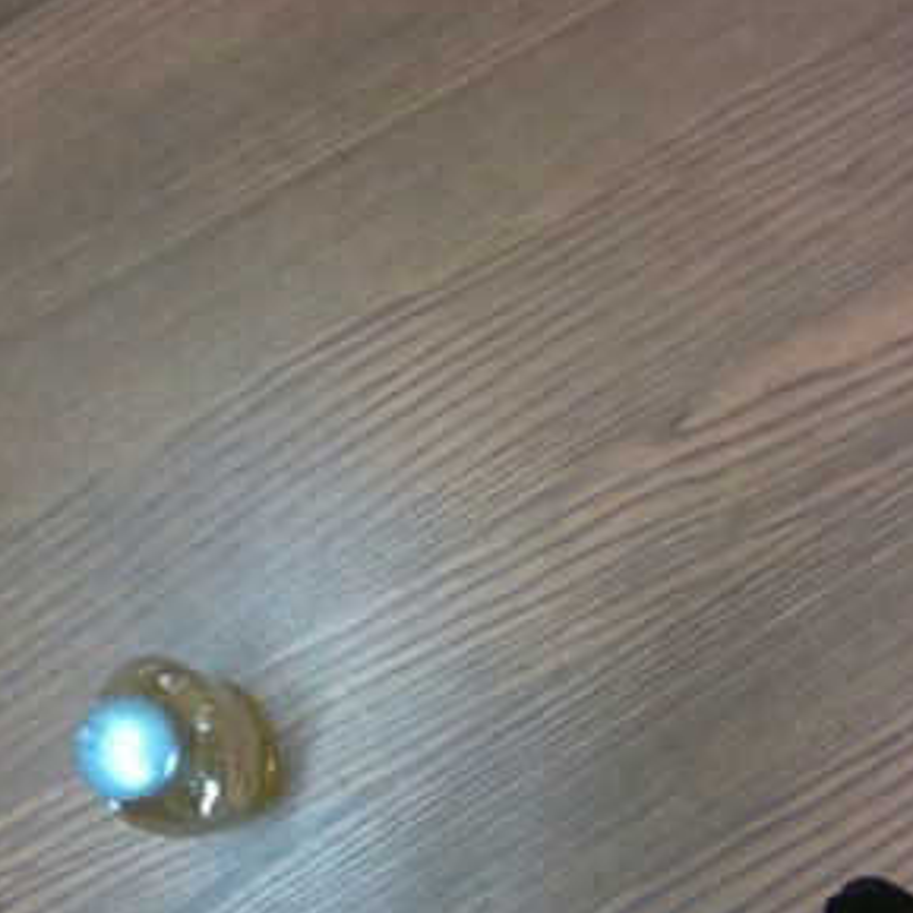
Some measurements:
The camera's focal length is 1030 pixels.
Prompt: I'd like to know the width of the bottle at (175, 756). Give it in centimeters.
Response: Somewhere near 6.3 cm.

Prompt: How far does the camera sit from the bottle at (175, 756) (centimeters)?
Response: 36.8 cm, roughly.

